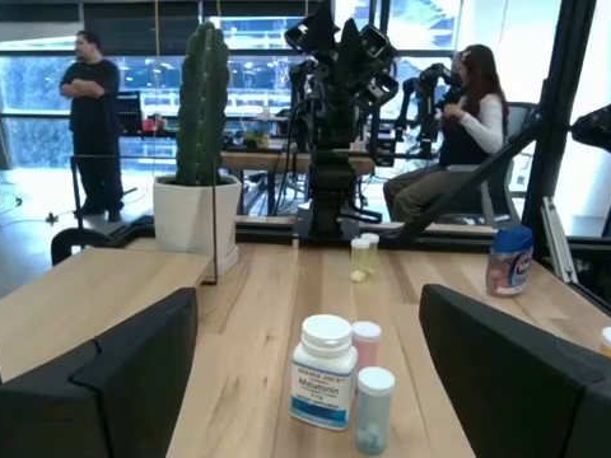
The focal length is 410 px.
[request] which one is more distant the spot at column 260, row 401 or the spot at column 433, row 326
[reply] the spot at column 260, row 401
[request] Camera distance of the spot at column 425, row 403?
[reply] about 371mm
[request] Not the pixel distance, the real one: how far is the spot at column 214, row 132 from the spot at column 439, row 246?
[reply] about 453mm
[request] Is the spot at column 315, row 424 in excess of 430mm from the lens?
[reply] nope
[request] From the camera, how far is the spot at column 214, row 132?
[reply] about 584mm
